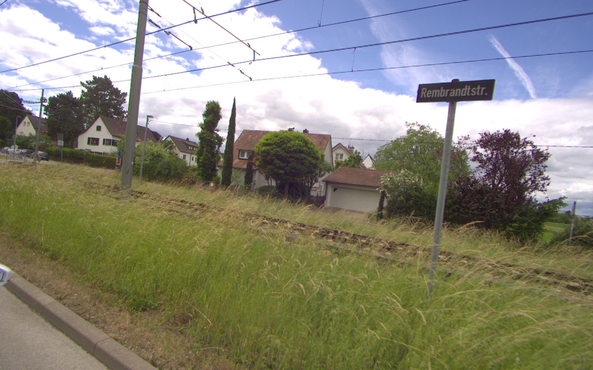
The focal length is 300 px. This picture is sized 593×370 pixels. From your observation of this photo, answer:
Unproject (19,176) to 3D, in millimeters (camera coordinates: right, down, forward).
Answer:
(-7548, -435, 8267)

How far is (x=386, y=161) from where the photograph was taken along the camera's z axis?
35913 millimetres

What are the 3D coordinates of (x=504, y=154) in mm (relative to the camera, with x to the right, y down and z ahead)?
(11565, -2101, 17036)

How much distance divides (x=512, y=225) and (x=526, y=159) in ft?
11.5

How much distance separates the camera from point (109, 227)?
16.4 ft

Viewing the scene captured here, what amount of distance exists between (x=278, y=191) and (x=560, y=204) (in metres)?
18.8

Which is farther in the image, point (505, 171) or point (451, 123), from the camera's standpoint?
point (505, 171)

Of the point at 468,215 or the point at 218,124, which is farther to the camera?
the point at 218,124

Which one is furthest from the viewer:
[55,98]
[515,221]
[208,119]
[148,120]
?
[55,98]

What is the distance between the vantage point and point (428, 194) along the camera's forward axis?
1863cm

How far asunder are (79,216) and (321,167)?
909 inches

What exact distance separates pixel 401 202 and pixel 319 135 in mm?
21744

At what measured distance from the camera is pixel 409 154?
39865 millimetres

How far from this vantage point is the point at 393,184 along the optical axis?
19990 millimetres

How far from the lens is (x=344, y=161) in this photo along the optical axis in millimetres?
43834

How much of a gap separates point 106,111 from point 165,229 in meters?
86.1

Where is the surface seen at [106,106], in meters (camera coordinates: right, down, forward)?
(-48.39, -21.17, 77.20)

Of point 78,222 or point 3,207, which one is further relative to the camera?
point 3,207

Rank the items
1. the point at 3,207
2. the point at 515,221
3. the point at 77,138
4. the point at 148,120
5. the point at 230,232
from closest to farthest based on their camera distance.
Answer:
the point at 230,232
the point at 3,207
the point at 515,221
the point at 148,120
the point at 77,138

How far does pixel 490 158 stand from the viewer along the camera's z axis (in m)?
18.0

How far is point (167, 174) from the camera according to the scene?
32.4 m

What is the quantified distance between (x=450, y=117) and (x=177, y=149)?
274ft

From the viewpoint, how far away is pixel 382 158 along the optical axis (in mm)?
37812
